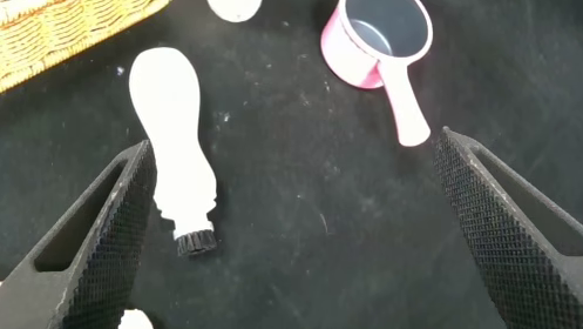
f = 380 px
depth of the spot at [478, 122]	15.5 inches
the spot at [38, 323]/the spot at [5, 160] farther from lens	The spot at [5, 160]
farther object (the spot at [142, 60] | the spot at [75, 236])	The spot at [142, 60]
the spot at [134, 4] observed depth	11.3 inches
